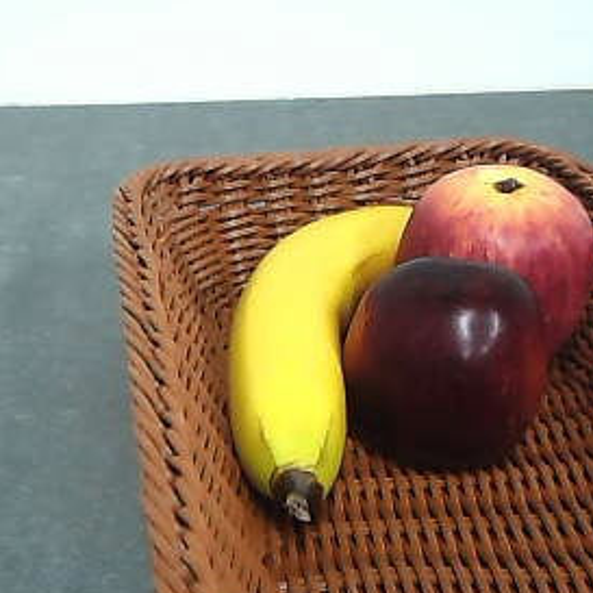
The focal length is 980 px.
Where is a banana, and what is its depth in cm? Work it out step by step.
Location: (309, 281)
Edge pixels: (231, 328), (340, 359)
Apparent span = √((340 - 231)² + (359 - 328)²) = 113 px
Real span ≈ 3.9 cm
Depth = focal length × real span / apparent span = 980 × 3.9 / 113 = 33.8 cm
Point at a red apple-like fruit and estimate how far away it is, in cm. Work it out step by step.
Location: (444, 357)
Edge pixels: (446, 259), (446, 465)
Apparent span = 465 - 259 = 206 px
Real span ≈ 6.6 cm
Depth = focal length × real span / apparent span = 980 × 6.6 / 206 = 31.4 cm
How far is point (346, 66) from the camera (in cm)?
71.6
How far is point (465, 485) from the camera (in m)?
0.319
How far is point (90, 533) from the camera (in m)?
0.322
